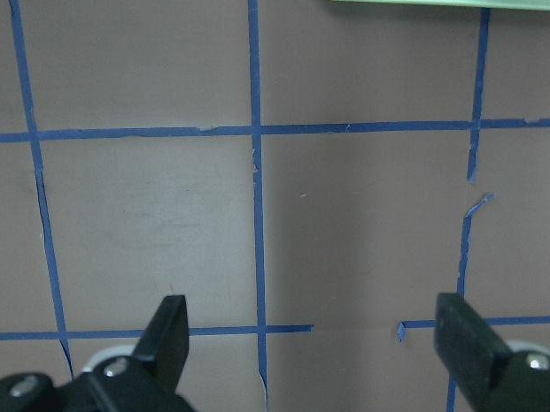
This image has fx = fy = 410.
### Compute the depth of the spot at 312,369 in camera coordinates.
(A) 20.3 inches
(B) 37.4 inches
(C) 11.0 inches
(A)

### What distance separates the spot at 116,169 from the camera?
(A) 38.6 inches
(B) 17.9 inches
(B)

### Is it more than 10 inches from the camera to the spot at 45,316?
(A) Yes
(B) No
(A)

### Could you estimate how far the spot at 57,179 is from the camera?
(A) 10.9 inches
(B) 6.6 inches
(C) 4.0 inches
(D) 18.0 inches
(D)

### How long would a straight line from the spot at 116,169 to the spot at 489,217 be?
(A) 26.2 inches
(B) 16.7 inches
(B)

